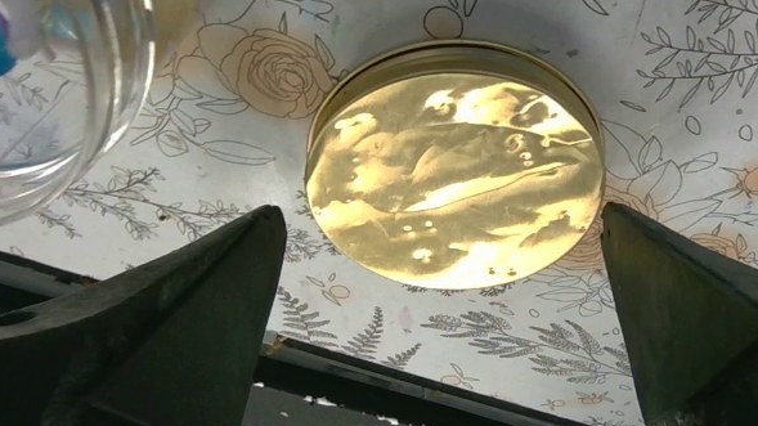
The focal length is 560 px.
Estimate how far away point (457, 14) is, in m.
0.133
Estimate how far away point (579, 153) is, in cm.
13.3
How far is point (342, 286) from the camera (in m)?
0.199
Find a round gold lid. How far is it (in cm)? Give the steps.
Position in the image: (456, 161)
Endpoints: (308, 164), (602, 164)
Apparent size = 602 - 308 = 294 px
Actual size ≈ 7.2 cm
Distance = focal length * actual size / apparent size = 560 * 7.2 / 294 = 13.7 cm
